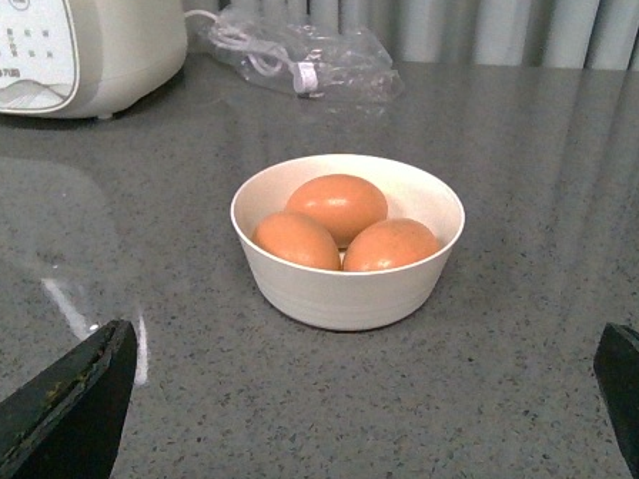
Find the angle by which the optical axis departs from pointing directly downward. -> 56 deg
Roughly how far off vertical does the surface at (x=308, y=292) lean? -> 15 deg
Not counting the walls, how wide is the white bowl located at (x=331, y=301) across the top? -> 0.11 m
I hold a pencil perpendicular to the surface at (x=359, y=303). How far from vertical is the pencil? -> 76 deg
